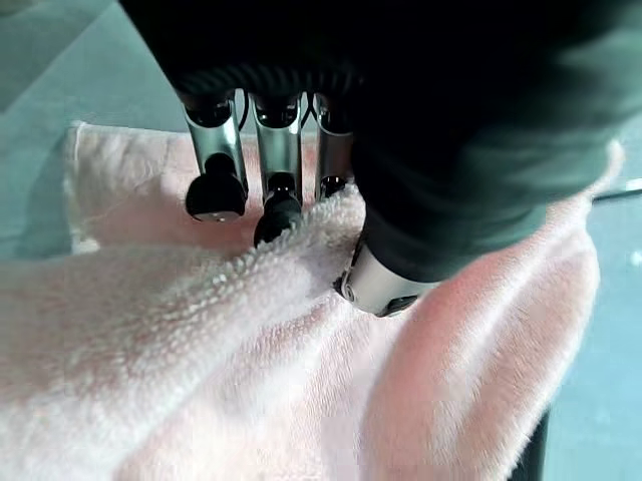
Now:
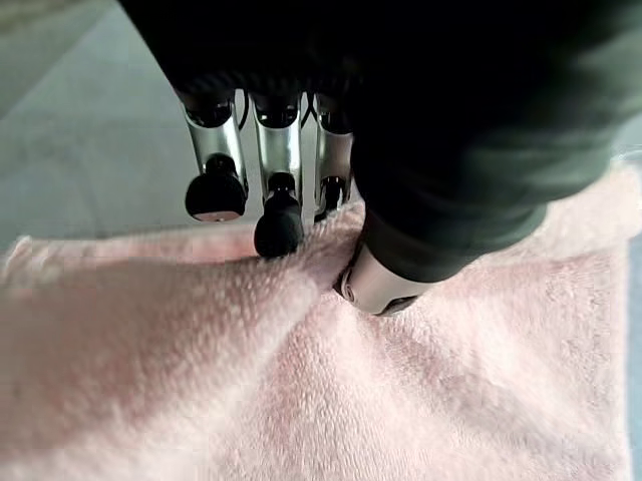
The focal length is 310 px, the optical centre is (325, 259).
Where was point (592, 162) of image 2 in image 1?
on the gripper
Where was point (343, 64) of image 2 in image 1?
on the gripper
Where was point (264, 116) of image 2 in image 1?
on the gripper
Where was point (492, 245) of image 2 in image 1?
on the gripper
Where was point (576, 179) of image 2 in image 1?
on the gripper
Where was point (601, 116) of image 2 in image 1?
on the gripper
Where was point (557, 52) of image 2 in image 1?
on the gripper
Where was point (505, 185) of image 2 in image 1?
on the gripper
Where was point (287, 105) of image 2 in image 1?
on the gripper
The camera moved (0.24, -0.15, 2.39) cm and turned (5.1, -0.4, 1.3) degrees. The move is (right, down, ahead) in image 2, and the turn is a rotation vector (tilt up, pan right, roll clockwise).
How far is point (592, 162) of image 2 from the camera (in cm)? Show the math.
Same point in image 1: it moves with the camera, so can't triangulate
Depth: about 5.1 cm
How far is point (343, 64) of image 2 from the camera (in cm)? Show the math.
Same point in image 1: it moves with the camera, so can't triangulate
Depth: about 6.1 cm
